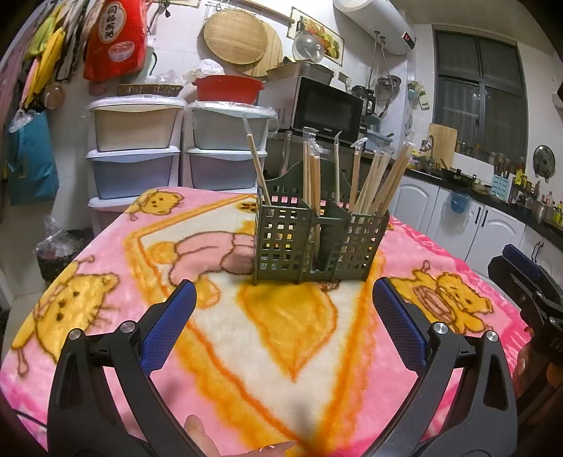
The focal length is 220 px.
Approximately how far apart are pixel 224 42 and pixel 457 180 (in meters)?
1.729

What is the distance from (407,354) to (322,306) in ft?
0.619

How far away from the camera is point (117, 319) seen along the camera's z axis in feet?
0.544

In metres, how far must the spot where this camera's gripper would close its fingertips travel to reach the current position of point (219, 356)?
0.105

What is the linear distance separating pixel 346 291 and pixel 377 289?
0.621ft

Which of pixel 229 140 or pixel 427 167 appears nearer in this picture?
pixel 229 140

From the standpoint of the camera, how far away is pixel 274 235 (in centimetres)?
25.7

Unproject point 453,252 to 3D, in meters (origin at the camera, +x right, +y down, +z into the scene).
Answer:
(1.337, 0.224, 1.280)

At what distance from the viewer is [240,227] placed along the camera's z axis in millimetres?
430

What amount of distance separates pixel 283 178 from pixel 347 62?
1.748 m

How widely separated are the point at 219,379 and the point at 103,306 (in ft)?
0.521

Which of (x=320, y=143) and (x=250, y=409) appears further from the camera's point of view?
(x=320, y=143)

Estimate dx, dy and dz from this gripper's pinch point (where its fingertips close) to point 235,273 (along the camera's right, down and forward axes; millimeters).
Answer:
(-61, 33, 158)

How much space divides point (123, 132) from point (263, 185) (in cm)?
60.5

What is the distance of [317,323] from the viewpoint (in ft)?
0.720

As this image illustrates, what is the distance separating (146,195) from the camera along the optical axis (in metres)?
0.514

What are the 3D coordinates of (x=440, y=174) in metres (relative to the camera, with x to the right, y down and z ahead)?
(1.451, -0.455, 1.553)

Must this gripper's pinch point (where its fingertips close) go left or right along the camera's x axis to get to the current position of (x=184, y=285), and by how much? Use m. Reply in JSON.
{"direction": "left", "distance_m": 0.049}

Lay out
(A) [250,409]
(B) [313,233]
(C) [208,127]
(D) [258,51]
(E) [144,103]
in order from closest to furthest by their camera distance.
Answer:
1. (A) [250,409]
2. (B) [313,233]
3. (E) [144,103]
4. (C) [208,127]
5. (D) [258,51]

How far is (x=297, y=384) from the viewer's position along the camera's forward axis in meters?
0.146

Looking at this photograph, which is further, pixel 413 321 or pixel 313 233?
pixel 313 233

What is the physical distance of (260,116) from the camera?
0.741 meters

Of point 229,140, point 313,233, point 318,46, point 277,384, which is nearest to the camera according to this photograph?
point 277,384

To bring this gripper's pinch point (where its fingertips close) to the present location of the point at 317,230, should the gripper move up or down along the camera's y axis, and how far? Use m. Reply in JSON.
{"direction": "up", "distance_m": 0.027}

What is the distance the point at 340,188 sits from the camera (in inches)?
12.63

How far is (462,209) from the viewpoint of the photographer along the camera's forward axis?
1.139 metres

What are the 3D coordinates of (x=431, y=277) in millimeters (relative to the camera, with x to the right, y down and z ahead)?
(282, 101, 327)
